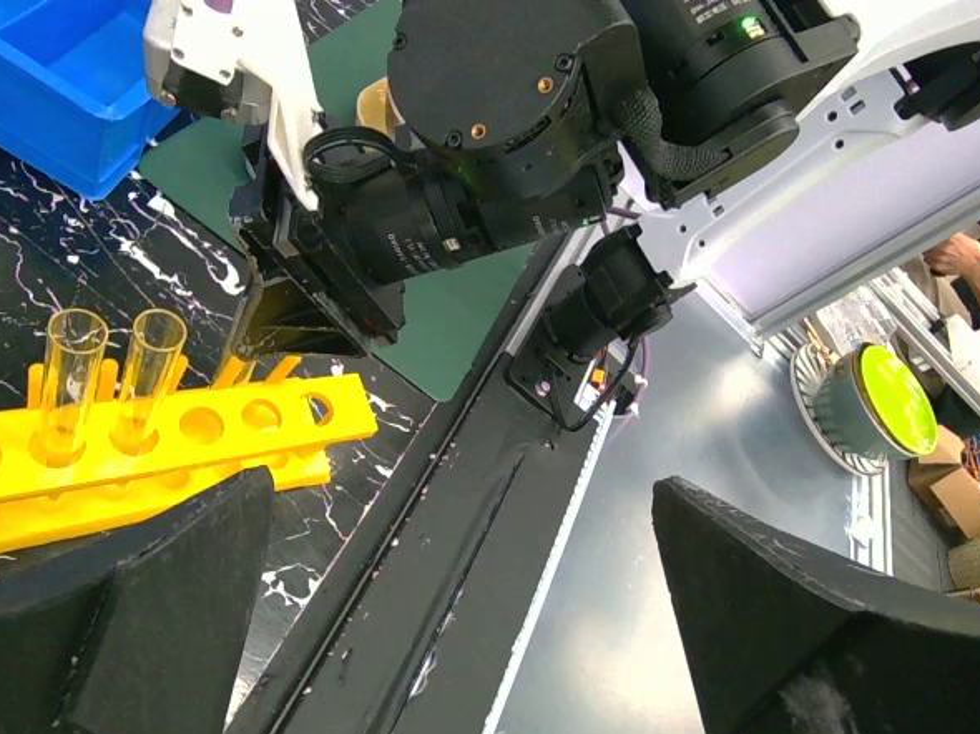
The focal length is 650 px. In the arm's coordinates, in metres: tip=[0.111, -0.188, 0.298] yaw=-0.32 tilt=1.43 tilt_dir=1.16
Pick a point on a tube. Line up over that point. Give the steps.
Tube: at (160, 332)
Spot straight below the gripper: (195, 661)
Gap right in the picture: about -0.069 m
Gap up in the picture: about 0.085 m
Picture right, in the arm's axes = (cos(yaw), sin(yaw)) = (cos(-0.32), sin(-0.32)) = (0.949, -0.315)
Picture up, in the arm's axes = (-sin(yaw), cos(yaw)) = (0.315, 0.949)
Move = gap right * picture right + gap up * picture up = -0.069 * (0.949, -0.315) + 0.085 * (0.315, 0.949) = (-0.039, 0.102) m
Target = tip + move = (0.111, -0.188) + (-0.039, 0.102) = (0.072, -0.086) m
Distance to move = sqrt((-0.039)^2 + 0.102^2) = 0.109 m
Lined up already (within 0.02 m)? 0.109 >= 0.02, so no
